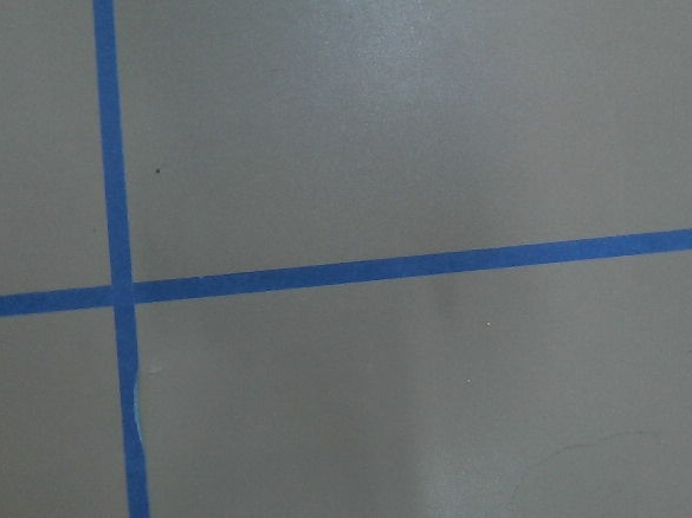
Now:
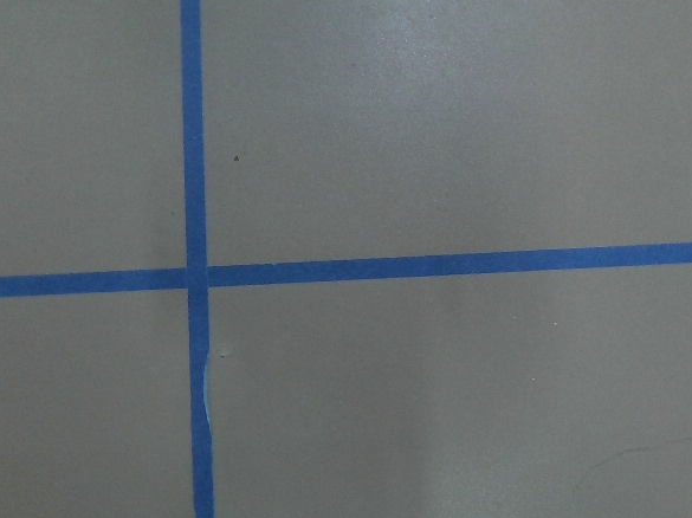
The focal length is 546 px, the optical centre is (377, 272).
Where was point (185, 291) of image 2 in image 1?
[110, 309]
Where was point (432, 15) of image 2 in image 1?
[352, 18]
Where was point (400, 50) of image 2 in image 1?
[321, 54]
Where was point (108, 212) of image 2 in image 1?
[27, 231]
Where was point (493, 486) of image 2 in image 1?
[432, 490]
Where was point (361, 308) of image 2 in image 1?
[292, 317]
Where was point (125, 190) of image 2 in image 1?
[45, 209]
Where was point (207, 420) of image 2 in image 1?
[140, 439]
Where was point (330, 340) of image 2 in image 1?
[262, 351]
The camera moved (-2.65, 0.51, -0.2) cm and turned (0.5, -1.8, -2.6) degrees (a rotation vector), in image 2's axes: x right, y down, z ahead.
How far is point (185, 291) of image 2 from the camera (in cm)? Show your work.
Same point in image 1: (110, 309)
Lens distortion: small
With the camera's turn undone = (110, 309) rotated by (-0.5, 1.8, 2.6) degrees = (129, 302)
Shift in x = 129 - 185 = -56 px
Pixels from centre = 129 - 377 = -248 px
Depth = (focal length * move right - pixels from centre * move ahead) / shift = (546 * (-2.65) - (-248) * (-0.2)) / (-56) = (-1446.9 - 49.6) / (-56) = -1496.5 / (-56) = 26.7 cm
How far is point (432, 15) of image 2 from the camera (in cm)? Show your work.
Same point in image 1: (352, 18)
Lens distortion: small
With the camera's turn undone = (352, 18) rotated by (-0.5, 1.8, 2.6) degrees = (381, 23)
Shift in x = 381 - 432 = -51 px
Pixels from centre = 381 - 377 = 4 px
Depth = (focal length * move right - pixels from centre * move ahead) / shift = (546 * (-2.65) - 4 * (-0.2)) / (-51) = (-1446.9 - (-0.8)) / (-51) = -1446.1 / (-51) = 28.4 cm
